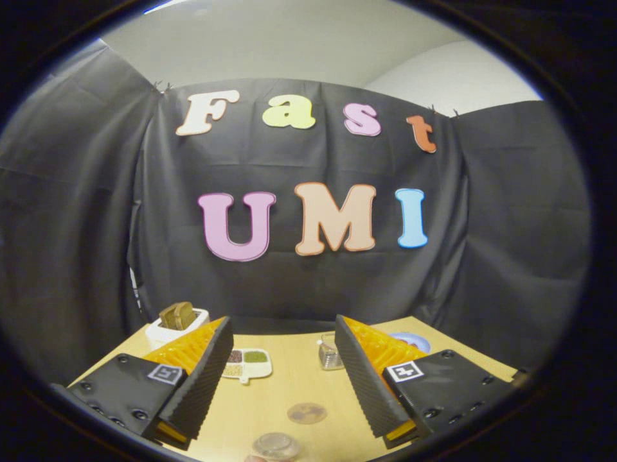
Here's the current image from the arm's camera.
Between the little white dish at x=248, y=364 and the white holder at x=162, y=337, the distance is 231 millimeters.
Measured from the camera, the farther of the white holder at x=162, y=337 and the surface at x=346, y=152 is the surface at x=346, y=152.
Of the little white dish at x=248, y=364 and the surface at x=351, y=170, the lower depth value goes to the little white dish at x=248, y=364.
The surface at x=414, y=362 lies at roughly 67 millimeters from the camera.
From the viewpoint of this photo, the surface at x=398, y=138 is 911 millimeters away.
